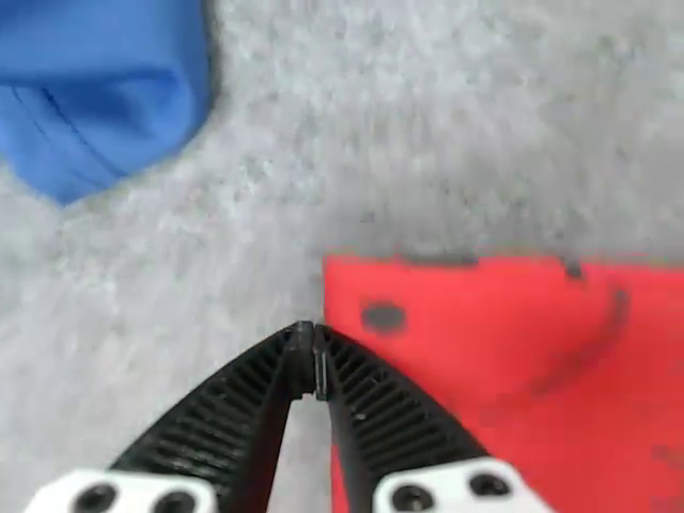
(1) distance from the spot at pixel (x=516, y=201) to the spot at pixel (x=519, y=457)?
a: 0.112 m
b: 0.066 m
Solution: b
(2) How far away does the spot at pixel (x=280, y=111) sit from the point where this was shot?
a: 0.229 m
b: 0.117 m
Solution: b
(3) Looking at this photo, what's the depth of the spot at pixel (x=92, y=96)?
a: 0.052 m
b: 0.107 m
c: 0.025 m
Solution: b
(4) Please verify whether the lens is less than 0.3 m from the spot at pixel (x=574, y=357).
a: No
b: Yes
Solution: b
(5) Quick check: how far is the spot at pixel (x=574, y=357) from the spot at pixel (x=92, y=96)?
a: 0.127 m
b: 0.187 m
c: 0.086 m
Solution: a
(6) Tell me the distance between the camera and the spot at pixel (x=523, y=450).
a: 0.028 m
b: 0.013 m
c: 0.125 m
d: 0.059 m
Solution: c
